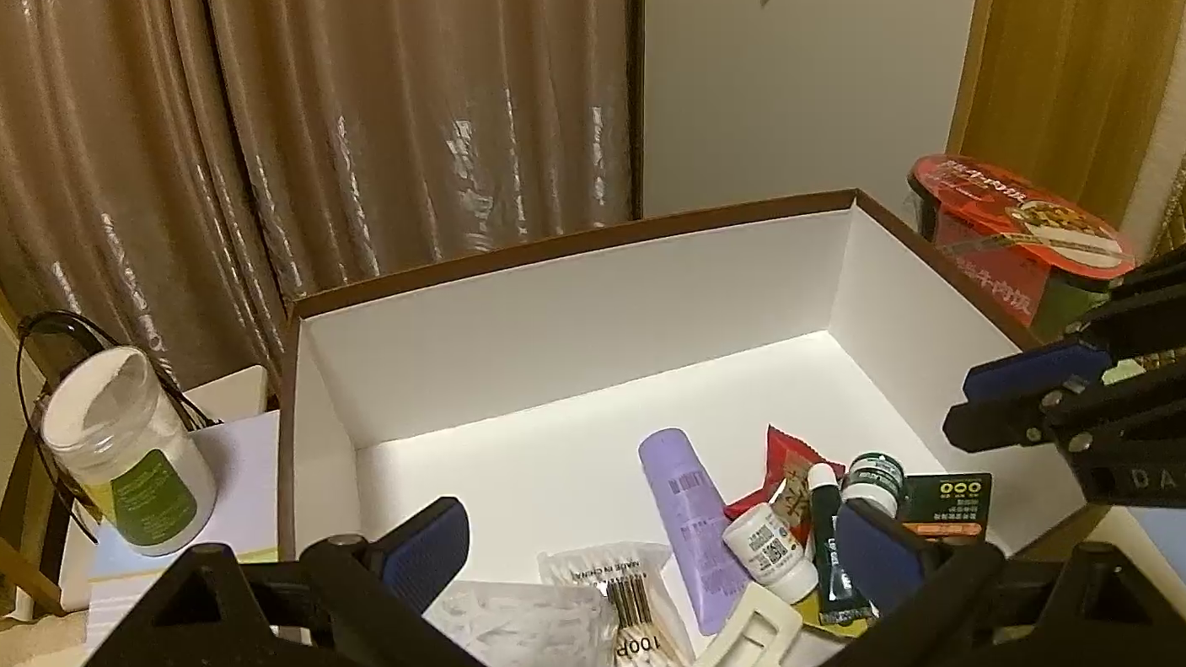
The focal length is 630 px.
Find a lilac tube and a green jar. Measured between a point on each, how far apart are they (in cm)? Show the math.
Lilac tube: at (691, 515), depth: about 30.8 cm
Green jar: at (874, 481), depth: about 30.3 cm
Offset across the image: about 9.5 cm
Depth offset = 30.8 - 30.3 = 0.5 cm
Total distance = sqrt(offset across the image^2 + depth offset^2) = sqrt(9.5^2 + 0.5^2) = 9.5 cm
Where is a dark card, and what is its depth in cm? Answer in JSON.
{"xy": [949, 503], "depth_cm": 30.0}
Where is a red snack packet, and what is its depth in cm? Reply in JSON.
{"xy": [780, 469], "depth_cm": 32.7}
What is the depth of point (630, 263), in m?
0.346
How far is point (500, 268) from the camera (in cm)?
31.6
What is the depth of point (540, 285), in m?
0.332
